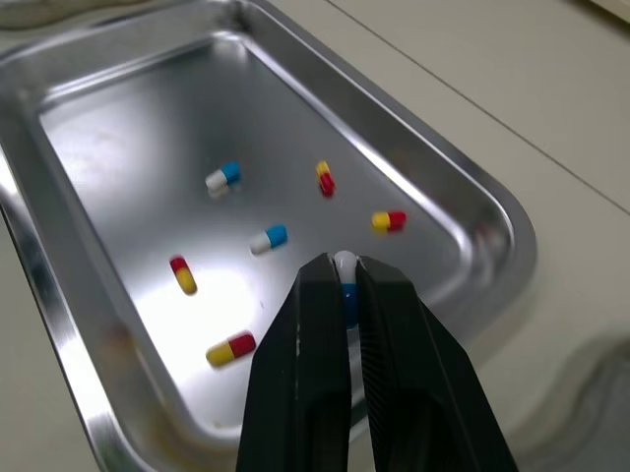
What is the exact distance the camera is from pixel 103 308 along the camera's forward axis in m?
0.18

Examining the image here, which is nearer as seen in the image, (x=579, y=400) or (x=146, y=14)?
(x=579, y=400)

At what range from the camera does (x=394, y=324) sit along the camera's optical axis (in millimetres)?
69

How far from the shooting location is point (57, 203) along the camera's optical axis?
0.21 m

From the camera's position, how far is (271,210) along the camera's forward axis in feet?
0.72

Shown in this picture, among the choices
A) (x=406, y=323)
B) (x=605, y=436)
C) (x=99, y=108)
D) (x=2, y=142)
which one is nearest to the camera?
(x=406, y=323)

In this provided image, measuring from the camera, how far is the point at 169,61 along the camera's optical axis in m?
0.29

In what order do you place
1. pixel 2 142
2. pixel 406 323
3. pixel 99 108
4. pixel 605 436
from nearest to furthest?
pixel 406 323
pixel 605 436
pixel 2 142
pixel 99 108

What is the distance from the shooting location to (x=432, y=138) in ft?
0.73

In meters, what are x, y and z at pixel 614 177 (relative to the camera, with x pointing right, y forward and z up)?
(0.191, 0.243, 0.039)

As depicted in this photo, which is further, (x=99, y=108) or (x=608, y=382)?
(x=99, y=108)

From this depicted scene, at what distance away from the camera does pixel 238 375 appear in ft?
0.56

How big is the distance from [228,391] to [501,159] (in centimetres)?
21.4

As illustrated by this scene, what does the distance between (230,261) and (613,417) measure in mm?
187

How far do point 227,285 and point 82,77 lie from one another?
19.3 centimetres

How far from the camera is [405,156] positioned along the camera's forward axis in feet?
0.75

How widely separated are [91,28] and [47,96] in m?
0.06

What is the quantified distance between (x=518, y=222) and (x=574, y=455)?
10.2cm

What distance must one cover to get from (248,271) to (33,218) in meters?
0.11

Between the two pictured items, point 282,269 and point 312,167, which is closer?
point 282,269

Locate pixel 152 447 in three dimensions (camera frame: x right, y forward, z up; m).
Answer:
(-0.062, 0.143, -0.079)

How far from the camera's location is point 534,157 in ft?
0.82

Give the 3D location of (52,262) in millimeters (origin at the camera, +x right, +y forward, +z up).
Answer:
(-119, 172, -11)
